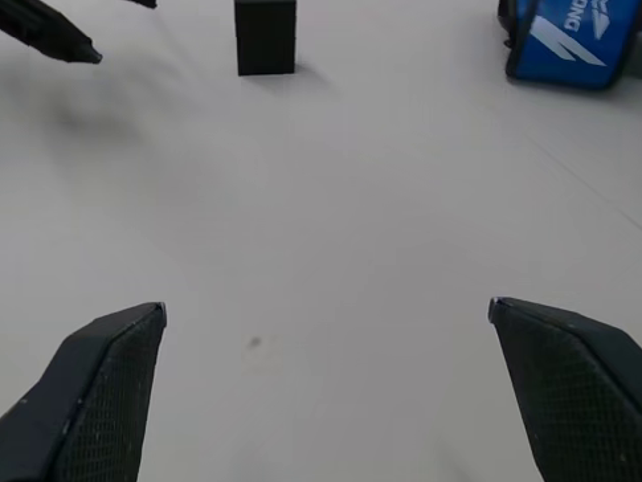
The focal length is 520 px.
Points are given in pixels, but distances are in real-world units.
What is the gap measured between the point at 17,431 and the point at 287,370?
16.9 cm

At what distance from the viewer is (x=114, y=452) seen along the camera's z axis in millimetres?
68

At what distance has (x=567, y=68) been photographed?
38.5 centimetres

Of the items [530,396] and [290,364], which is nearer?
[530,396]

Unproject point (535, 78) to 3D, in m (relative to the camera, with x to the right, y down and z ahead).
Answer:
(0.154, -0.116, 0.397)

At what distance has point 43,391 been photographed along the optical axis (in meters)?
0.063

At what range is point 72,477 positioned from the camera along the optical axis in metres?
0.056

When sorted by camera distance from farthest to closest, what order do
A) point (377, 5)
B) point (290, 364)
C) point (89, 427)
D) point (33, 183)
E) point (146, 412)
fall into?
1. point (377, 5)
2. point (33, 183)
3. point (290, 364)
4. point (146, 412)
5. point (89, 427)

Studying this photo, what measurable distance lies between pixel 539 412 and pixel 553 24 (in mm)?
356

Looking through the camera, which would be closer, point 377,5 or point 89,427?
point 89,427

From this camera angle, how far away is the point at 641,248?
0.946 feet

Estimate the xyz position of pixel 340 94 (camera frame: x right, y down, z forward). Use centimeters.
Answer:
(1.3, -10.3, 37.8)

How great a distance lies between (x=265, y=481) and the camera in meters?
0.177

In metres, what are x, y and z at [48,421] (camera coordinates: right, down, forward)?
(-0.032, 0.021, 0.058)

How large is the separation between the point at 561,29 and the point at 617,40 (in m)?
0.035

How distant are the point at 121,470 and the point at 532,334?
0.226 ft

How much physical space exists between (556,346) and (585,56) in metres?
0.357

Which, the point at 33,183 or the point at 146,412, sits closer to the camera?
the point at 146,412

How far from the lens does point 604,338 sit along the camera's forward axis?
0.077 metres

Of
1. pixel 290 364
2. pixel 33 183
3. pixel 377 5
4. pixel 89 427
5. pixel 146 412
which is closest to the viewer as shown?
pixel 89 427

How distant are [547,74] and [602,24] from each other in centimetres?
4.3

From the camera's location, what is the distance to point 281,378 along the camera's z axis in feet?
0.715

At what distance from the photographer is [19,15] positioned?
30.8 centimetres
